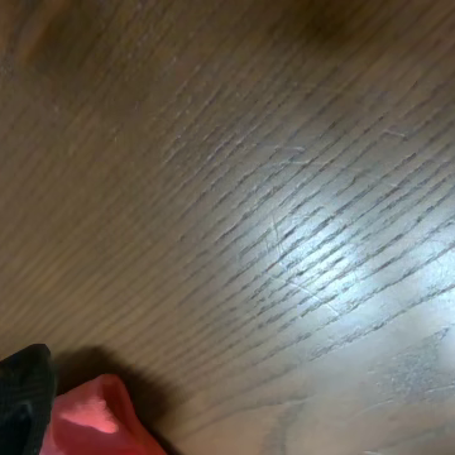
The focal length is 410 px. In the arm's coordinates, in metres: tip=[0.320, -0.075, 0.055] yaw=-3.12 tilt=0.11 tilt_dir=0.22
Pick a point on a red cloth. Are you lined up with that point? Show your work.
Red cloth: at (95, 425)
Where the gripper would land: (273, 241)
Gap right in the picture ≈ -0.085 m
Gap up in the picture ≈ -0.106 m
Picture right, in the arm's axes = (cos(yaw), sin(yaw)) = (cos(-3.12), sin(-3.12)) = (-1.000, -0.022)
Picture up, in the arm's axes = (-sin(yaw), cos(yaw)) = (0.022, -1.000)
Move = gap right × picture right + gap up × picture up = -0.085 × (-1.000, -0.022) + (-0.106) × (0.022, -1.000) = (0.083, 0.108) m
Target = tip + move = (0.320, -0.075) + (0.083, 0.108) = (0.403, 0.033) m
Distance to move = √(0.083² + 0.108²) = 0.136 m
Lined up (within 0.02 m)? 0.136 ≥ 0.02, so no
